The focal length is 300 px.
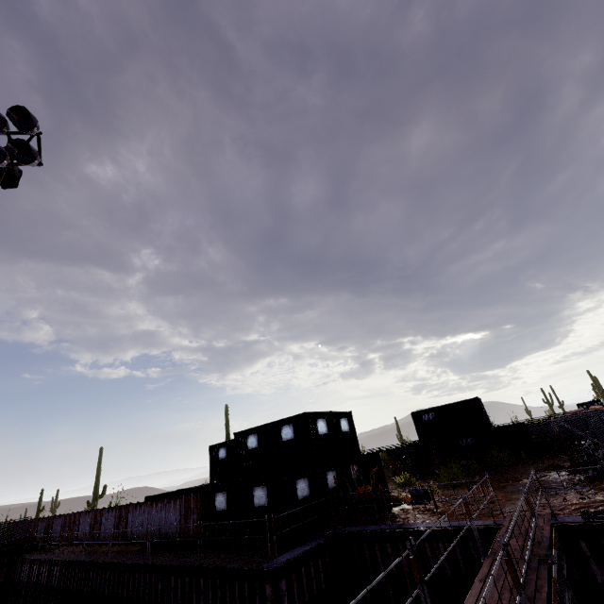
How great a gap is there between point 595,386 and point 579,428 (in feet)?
172

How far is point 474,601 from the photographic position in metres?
5.76

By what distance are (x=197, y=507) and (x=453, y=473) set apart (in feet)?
52.8

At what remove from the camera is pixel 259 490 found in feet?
46.0

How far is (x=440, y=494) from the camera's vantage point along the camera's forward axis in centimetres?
1627

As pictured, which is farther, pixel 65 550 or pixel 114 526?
pixel 65 550

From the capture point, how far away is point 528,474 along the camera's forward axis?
18.3 metres

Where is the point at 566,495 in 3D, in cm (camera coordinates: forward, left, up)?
(1154, -1011, -741)

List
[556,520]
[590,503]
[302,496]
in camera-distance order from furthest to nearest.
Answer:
[302,496], [590,503], [556,520]

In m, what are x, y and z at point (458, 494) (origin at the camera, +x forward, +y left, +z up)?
(15.84, -8.19, -10.08)

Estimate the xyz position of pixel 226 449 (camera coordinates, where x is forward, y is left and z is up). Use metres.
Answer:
(22.92, 5.69, -11.21)

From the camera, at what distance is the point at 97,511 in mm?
22688

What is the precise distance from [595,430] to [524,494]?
80.0ft

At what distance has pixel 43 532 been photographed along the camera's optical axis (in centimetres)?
2778

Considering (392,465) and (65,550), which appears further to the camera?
(392,465)

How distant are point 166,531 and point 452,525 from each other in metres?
15.5

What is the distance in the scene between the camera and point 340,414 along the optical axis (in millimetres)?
19047

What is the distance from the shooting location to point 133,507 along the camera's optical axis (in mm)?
19938

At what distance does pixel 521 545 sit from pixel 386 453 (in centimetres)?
2708

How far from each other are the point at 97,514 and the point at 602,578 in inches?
1130

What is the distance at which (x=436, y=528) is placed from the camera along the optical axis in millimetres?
10844

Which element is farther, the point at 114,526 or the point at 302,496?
the point at 114,526

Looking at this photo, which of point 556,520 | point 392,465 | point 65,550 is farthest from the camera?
point 392,465
